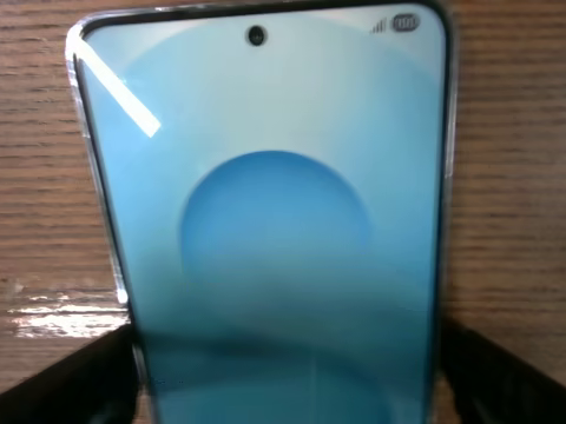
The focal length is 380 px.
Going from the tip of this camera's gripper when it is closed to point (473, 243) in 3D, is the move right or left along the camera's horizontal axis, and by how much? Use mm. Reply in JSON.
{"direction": "right", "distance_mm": 42}

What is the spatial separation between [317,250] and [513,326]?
5.9 cm

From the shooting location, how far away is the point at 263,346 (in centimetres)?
8.7

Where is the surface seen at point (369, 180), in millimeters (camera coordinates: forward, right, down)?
(76, 17, -6)

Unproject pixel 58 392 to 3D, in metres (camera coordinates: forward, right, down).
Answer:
(0.065, -0.038, 0.030)

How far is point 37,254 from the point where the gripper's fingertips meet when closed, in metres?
0.068

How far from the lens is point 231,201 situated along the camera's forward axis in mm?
78

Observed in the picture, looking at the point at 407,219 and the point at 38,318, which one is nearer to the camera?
the point at 407,219

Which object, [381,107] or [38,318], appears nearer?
[381,107]

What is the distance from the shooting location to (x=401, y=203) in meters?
0.077

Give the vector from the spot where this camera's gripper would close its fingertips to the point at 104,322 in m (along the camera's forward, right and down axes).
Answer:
(0.006, -0.050, -0.006)

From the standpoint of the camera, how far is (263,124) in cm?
7.4

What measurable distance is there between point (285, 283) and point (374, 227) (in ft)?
0.073

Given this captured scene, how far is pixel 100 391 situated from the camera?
79mm

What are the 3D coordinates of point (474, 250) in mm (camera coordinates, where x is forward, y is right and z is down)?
(90, 46, 9)

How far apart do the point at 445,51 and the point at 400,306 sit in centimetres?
5.3

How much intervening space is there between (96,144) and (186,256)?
2.9 cm

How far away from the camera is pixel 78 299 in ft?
0.325

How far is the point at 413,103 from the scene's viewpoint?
7.2cm

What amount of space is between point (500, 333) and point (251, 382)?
0.213 feet

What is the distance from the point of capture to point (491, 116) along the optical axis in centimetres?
8.1

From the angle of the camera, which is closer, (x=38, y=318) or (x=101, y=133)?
(x=101, y=133)

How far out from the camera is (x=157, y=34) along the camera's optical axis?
0.235 ft
